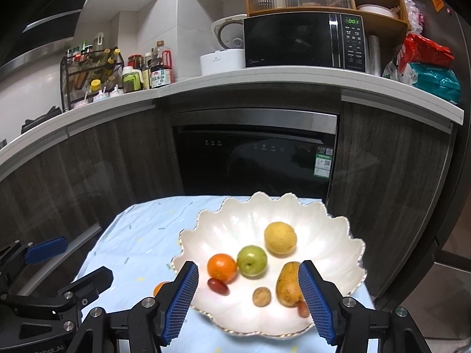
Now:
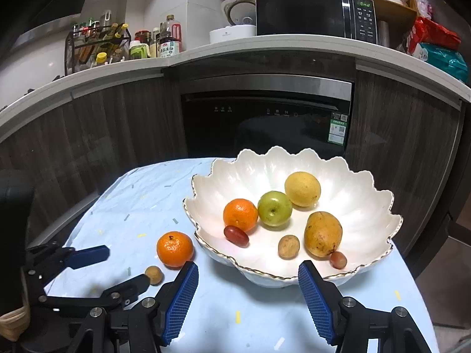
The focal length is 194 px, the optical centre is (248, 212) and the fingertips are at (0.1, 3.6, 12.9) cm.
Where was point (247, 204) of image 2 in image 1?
[226, 259]
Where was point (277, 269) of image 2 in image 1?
[250, 316]
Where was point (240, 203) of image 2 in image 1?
[221, 258]
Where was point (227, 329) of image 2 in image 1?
out of view
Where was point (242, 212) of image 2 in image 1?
[221, 267]
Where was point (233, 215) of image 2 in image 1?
[215, 269]
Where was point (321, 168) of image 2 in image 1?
[299, 215]
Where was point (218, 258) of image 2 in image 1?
[199, 312]
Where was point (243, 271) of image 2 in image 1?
[216, 326]
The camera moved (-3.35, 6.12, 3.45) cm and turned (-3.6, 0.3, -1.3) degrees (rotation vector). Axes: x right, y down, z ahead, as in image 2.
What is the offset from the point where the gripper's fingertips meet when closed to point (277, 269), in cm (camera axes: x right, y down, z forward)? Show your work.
Match in image 1: (250, 316)
Lens distortion: too large to triangulate
Depth ≈ 20.9 cm
Right of the camera ≈ 3.3 cm
Down from the camera ≈ 6.3 cm
From the fingertips = (right, down, depth) - fingertips = (3.3, 6.3, 20.9) - (0.1, 3.6, 12.9) = (3.2, 2.7, 8.0) cm
Between the fingers? no
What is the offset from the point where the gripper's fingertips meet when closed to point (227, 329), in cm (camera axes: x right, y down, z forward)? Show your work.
Match in image 1: out of view, so can't triangulate
Depth ≈ 16.3 cm
Right of the camera ≈ -2.0 cm
Down from the camera ≈ 11.3 cm
From the fingertips = (right, down, depth) - fingertips = (-2.0, 11.3, 16.3) - (0.1, 3.6, 12.9) = (-2.1, 7.7, 3.4) cm
Between the fingers? no
